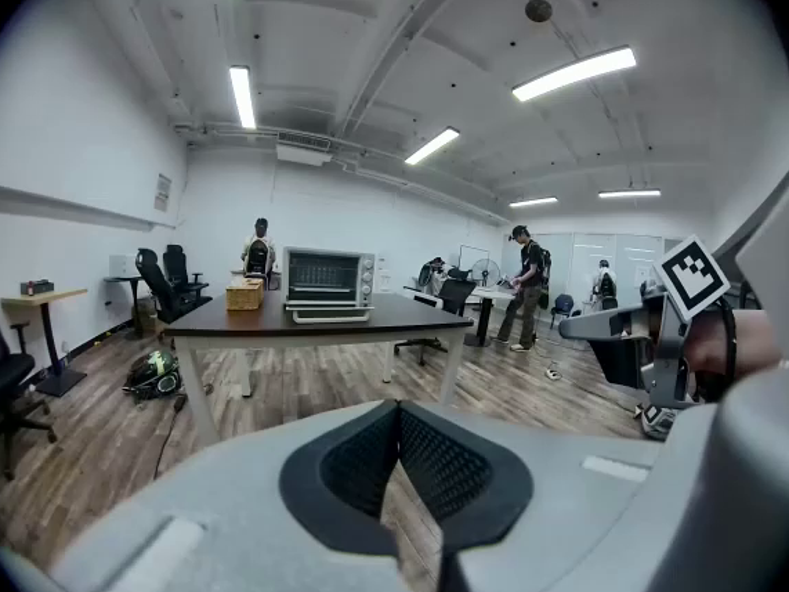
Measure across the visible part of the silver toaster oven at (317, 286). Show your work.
Real size ≈ 39.2 cm
Edges: (286, 286), (372, 286)
Apparent size = 372 - 286 = 86 px
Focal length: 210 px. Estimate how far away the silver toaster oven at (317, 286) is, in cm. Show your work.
Distance = focal length * real size / apparent size = 210 * 39.2 / 86 = 95.7 cm
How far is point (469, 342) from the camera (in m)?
2.814
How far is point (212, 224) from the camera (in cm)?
302.2
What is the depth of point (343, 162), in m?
3.514
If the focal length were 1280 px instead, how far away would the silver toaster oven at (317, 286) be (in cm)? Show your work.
Distance = focal length * real size / apparent size = 1280 * 39.2 / 86 = 583.4 cm
